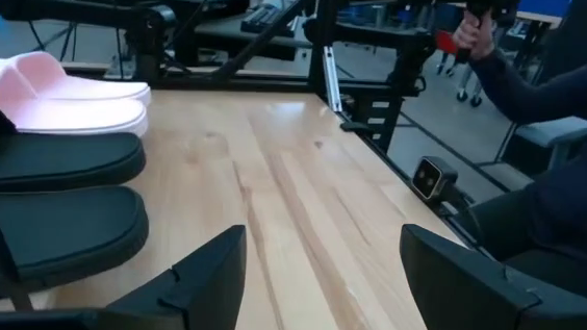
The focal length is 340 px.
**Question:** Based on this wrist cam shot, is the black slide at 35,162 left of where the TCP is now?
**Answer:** Yes

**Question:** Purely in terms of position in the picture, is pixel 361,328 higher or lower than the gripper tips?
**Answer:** Lower

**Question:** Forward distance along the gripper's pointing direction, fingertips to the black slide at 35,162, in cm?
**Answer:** 17.5

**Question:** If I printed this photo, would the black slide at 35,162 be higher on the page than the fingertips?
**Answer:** Yes

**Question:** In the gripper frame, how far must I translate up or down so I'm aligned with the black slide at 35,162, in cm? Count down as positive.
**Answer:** 3.1

